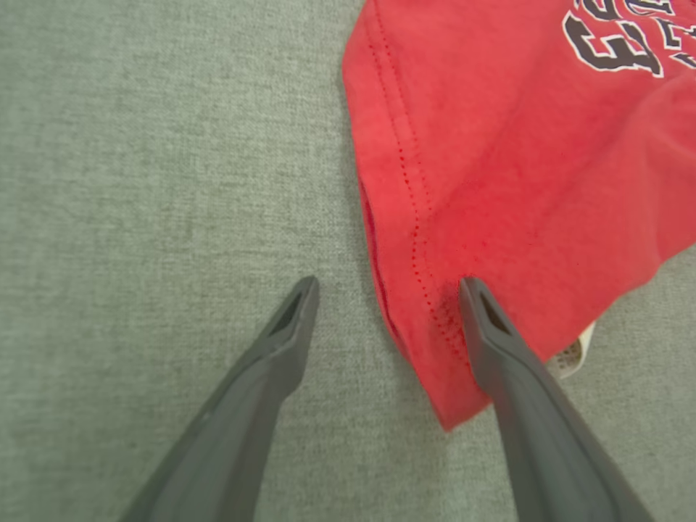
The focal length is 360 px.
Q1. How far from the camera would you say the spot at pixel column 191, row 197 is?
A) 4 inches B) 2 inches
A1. A

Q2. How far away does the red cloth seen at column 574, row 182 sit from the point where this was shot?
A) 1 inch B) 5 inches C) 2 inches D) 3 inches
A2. B

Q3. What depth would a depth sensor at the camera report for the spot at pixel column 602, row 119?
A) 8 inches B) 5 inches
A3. B

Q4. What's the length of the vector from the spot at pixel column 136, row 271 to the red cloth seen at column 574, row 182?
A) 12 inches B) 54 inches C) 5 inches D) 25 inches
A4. C

